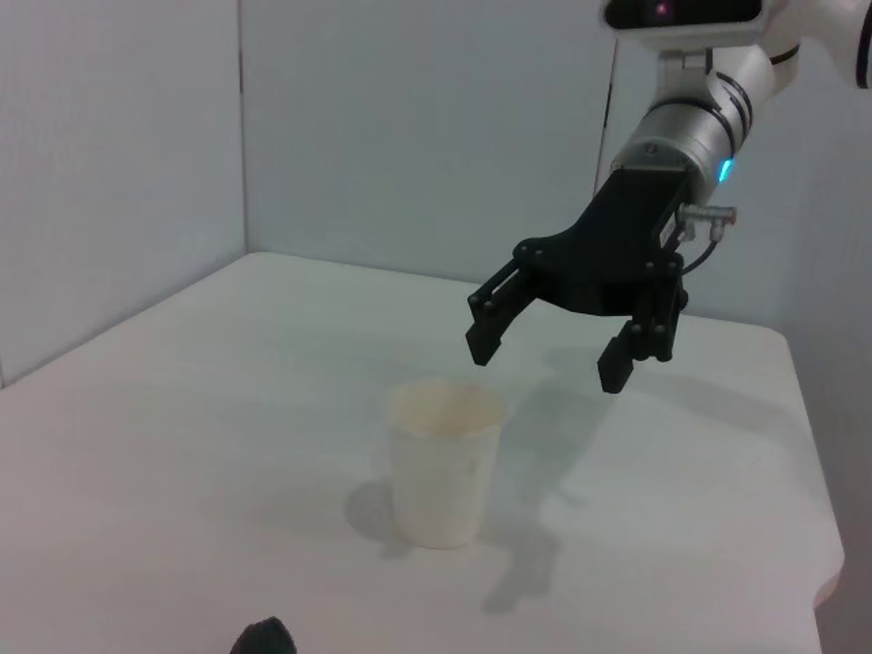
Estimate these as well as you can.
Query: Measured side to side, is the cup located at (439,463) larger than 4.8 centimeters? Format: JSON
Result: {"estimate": true}
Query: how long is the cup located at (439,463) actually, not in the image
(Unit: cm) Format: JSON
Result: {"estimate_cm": 10.0}
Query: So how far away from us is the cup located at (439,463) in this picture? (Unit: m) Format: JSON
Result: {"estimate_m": 0.457}
